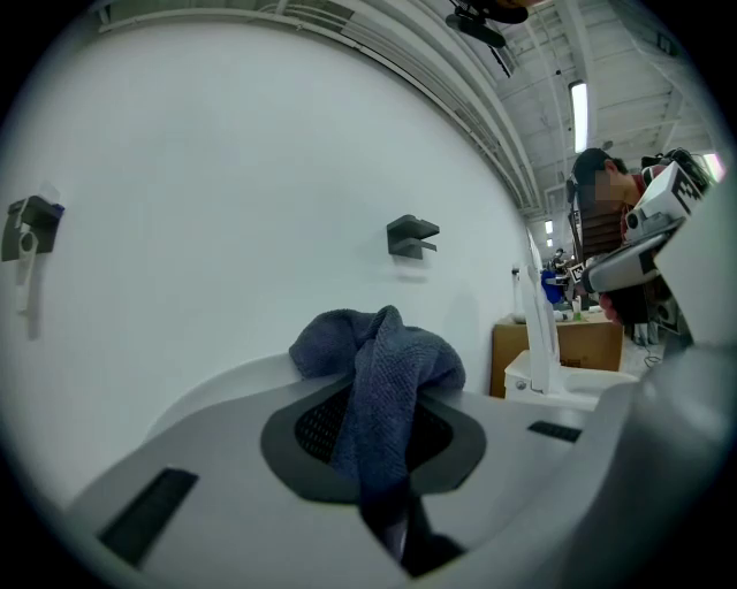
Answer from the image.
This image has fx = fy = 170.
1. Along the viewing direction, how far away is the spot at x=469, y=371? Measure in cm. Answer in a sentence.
That's 77.5 cm.
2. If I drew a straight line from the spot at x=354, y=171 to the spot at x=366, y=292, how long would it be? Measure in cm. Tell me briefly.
38.3 cm or so.
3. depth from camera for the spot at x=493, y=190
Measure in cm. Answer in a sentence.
Its depth is about 159.5 cm.
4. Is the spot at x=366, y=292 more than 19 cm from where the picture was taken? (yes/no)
Yes.
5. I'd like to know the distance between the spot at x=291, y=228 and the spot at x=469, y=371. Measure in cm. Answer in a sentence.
My estimate is 97.7 cm.
